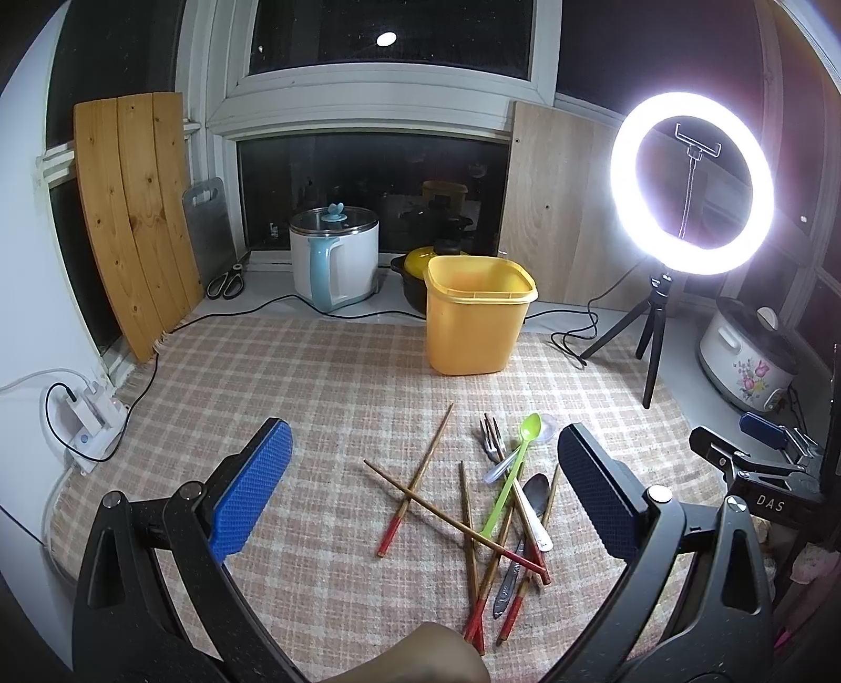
- After spinning the image a half circle, would the scissors lie right or left of centre?
- Right
- If depth keying removed only the more distant of the scissors and the metal spoon at (536, 497), would the metal spoon at (536, 497) disappear from the picture?
- No
- Were the scissors exchanged with an item placed at the very middle of the picture, in which direction, left or right, would the scissors be carried?
- Right
